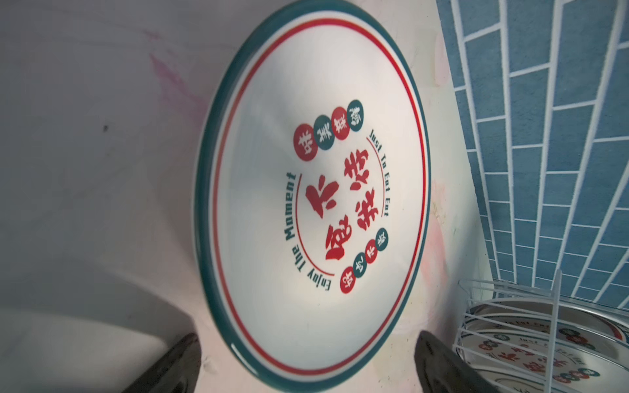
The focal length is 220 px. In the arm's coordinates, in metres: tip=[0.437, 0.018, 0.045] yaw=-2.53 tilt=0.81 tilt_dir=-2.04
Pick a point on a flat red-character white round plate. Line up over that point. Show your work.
Flat red-character white round plate: at (313, 190)
Going straight down, the gripper lands at: (264, 313)
Offset right in the image ≈ 0.038 m
Offset up in the image ≈ 0.059 m
Image right, in the arm's axes = (cos(yaw), sin(yaw)) = (cos(-2.53), sin(-2.53)) = (-0.819, -0.574)
Image up, in the arm's axes = (-sin(yaw), cos(yaw)) = (0.574, -0.819)
Move = offset right * image right + offset up * image up = 0.038 * (-0.819, -0.574) + 0.059 * (0.574, -0.819) = (0.003, -0.070) m
Target = tip + move = (0.437, 0.018) + (0.003, -0.070) = (0.440, -0.052) m
Distance to move = sqrt(0.003^2 + (-0.070)^2) = 0.070 m
Lined up before moving (within 0.02 m)? 0.070 >= 0.02, so no
